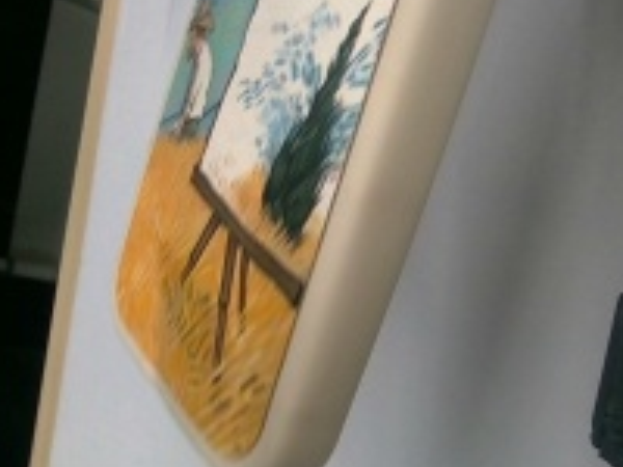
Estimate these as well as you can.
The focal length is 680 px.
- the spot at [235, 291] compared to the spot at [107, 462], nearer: the spot at [235, 291]
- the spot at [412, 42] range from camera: 3.5 inches
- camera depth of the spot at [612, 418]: 3.2 inches
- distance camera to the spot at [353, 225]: 3.6 inches
